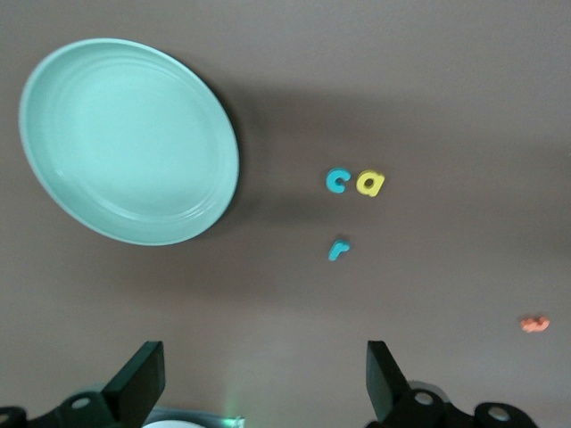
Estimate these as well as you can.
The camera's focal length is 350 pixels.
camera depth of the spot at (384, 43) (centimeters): 29
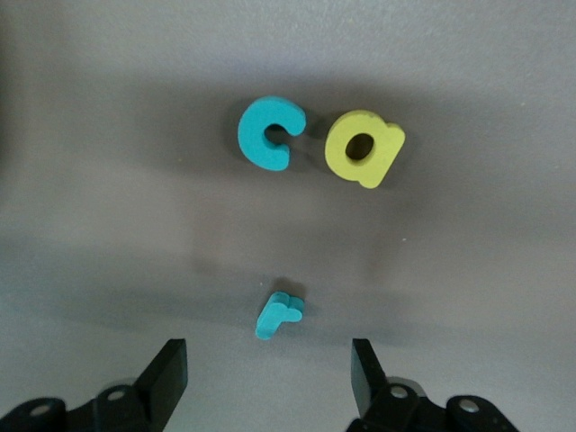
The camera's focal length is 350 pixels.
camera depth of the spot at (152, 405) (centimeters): 12
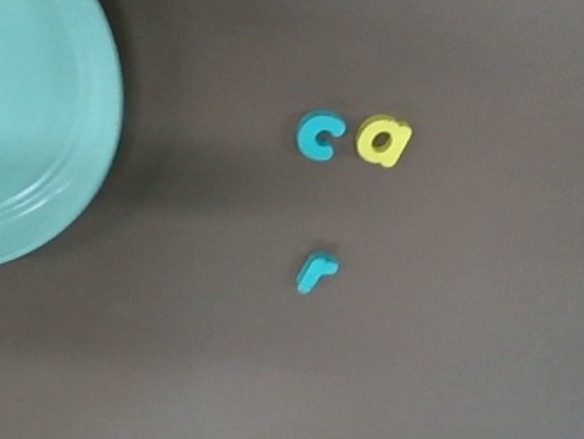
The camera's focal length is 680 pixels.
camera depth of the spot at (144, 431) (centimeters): 45
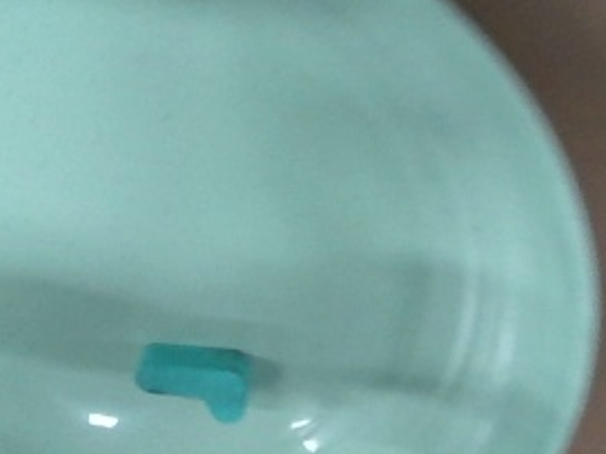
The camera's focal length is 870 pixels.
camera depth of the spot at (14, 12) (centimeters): 16
